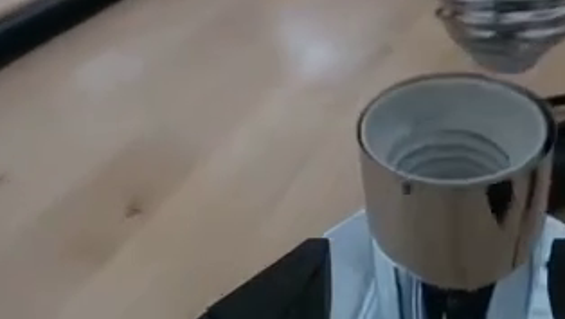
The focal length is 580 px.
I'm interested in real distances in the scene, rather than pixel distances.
Let me check the distance from point (60,273) to point (90,94).
Answer:
5.2 inches
Let me check the distance from point (4,200) to point (80,226).
Answer:
1.7 inches
Let me check the distance from point (89,227) to point (322,224).
Answer:
3.6 inches
Is point (60,273) farther from the camera than point (4,200)?
Answer:
No
Would you say point (279,89) sits under 5 inches away from the camera?
Answer:
No
Checking: how far is point (322,224) from my camera right now?
Answer:
8.7 inches
